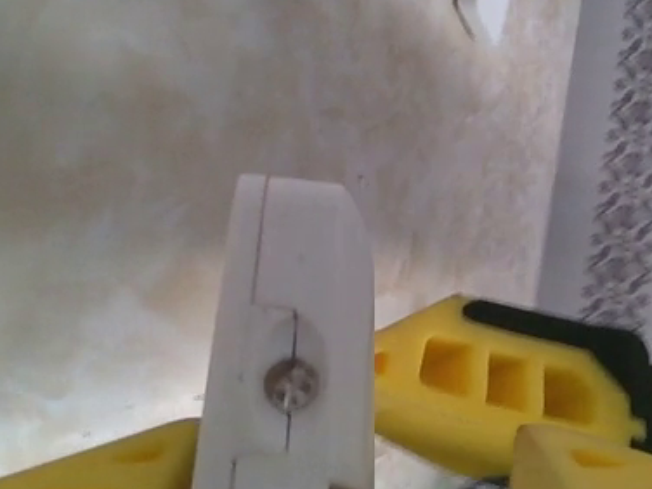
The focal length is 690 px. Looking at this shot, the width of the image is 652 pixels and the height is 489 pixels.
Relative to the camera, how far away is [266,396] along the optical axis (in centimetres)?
6.9

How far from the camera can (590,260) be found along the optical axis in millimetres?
757

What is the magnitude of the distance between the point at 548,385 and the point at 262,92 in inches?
6.06

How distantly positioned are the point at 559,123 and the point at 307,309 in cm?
67.5

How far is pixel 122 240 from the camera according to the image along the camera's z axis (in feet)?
0.66

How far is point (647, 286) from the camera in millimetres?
728

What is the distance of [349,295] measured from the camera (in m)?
0.08

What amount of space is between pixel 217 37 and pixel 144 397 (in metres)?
0.12

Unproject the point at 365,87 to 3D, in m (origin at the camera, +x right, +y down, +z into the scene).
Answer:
(0.018, -0.073, 0.315)

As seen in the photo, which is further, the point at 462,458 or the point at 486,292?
the point at 486,292

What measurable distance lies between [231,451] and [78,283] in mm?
139

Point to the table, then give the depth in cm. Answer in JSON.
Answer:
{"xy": [30, 129], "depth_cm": 17.0}

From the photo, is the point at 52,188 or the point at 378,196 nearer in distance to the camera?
the point at 52,188

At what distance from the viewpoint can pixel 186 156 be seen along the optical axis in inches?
8.66

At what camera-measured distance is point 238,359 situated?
0.230ft

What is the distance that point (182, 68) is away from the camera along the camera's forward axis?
0.21m

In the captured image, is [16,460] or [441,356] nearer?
[441,356]

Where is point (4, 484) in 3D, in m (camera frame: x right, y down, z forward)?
(-0.034, 0.025, 0.075)
